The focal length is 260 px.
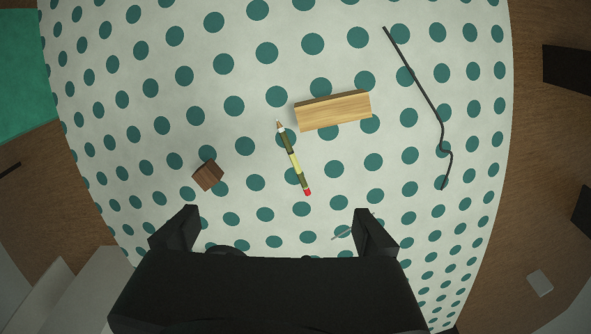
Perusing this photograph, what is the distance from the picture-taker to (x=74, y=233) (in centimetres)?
142.2

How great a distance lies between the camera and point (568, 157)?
110.3 cm

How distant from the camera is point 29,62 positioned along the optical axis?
0.63 meters

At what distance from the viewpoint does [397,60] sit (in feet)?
0.92

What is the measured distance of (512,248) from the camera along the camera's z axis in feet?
4.71

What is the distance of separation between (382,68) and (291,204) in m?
0.23

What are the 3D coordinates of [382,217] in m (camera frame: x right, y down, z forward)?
(0.137, 0.079, 0.379)

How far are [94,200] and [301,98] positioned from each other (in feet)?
1.38

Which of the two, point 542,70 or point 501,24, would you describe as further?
point 542,70

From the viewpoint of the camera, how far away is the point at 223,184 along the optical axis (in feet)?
1.17

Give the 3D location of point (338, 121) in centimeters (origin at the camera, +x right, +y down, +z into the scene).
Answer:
(5.0, -5.1, 28.6)

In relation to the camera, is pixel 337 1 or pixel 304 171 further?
pixel 304 171

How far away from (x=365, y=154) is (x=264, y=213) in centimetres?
17.1

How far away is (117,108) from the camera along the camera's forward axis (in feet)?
1.01

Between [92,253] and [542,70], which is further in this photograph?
[92,253]

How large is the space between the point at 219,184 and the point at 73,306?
1.48m

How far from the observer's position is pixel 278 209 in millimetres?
373
